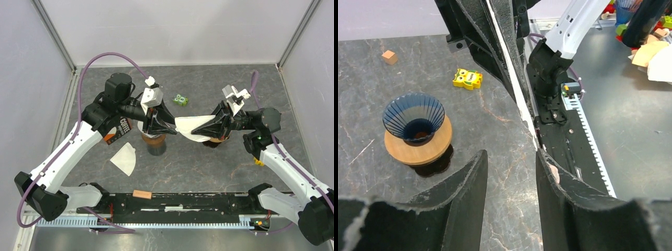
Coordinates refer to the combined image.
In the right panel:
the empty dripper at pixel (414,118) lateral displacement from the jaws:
left: 18.2 cm
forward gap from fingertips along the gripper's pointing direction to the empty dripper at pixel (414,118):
19.9 cm
